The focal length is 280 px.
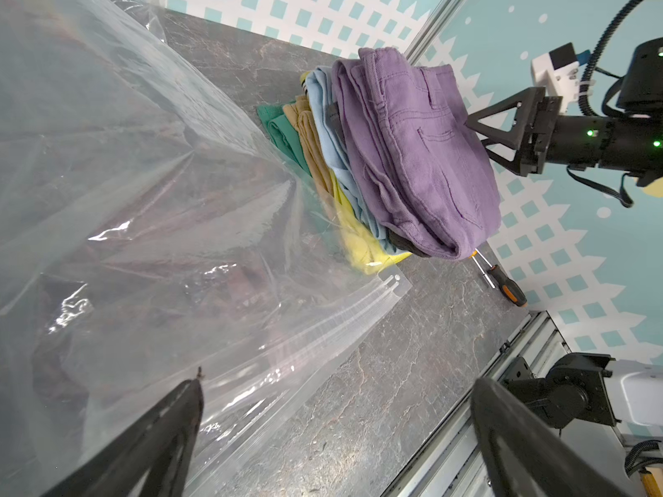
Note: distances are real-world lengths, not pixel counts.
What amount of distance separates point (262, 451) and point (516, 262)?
0.708 m

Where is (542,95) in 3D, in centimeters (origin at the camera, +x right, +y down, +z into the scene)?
(25.5, -17.3, 33.1)

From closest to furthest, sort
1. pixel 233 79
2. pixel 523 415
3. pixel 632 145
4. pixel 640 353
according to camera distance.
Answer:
pixel 523 415 → pixel 632 145 → pixel 233 79 → pixel 640 353

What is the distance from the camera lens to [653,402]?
33.3 cm

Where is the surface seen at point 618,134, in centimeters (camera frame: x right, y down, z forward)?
(33.2, -12.3, 31.7)

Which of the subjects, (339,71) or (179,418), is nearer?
(179,418)

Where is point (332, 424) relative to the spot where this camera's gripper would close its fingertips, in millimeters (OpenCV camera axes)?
(1, 133, 214)

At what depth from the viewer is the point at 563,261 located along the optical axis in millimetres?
632

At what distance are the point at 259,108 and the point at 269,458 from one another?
44.5 cm

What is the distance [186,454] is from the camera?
0.089 metres

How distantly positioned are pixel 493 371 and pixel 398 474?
26.3cm

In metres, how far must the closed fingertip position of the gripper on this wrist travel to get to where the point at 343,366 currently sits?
0.264

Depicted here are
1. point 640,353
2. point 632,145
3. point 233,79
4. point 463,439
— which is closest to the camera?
point 632,145

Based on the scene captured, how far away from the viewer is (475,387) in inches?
3.83

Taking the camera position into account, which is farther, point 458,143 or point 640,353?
point 640,353

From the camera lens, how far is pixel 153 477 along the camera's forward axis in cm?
8.1

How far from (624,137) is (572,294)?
43.7 cm

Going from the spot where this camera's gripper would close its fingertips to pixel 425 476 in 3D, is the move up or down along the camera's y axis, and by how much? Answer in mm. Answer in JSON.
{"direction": "down", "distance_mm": 210}

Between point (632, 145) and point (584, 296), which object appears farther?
point (584, 296)

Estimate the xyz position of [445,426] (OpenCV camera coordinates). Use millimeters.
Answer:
(157, 228, 387)

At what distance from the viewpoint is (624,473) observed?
0.555m

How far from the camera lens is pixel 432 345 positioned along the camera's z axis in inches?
17.18

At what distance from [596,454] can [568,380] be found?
11.92 inches

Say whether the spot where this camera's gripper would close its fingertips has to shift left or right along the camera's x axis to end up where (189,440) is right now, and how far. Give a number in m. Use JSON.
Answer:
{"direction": "left", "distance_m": 0.046}

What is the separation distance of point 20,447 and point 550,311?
0.882 m

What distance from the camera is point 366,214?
1.165 ft

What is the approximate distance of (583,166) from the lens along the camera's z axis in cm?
34.2
